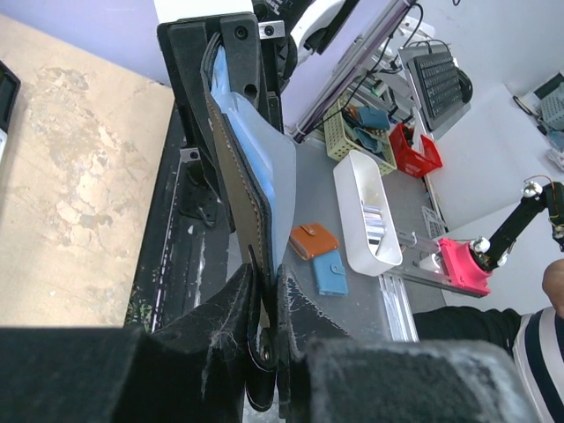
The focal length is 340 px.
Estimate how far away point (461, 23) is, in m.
2.303
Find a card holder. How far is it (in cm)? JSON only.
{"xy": [312, 240], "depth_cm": 73.9}
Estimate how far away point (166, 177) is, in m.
0.664
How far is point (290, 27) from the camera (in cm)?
28.4
